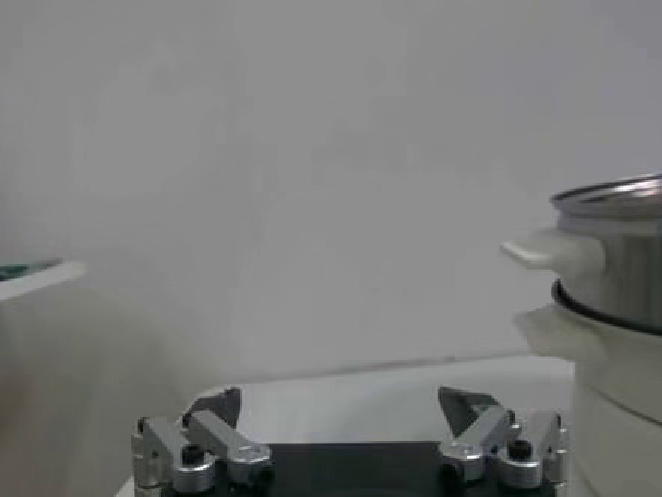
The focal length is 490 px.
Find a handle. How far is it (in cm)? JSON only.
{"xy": [556, 250], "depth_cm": 30.7}
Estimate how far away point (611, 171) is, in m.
0.600
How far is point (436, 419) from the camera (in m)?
0.519
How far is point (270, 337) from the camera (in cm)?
70.3
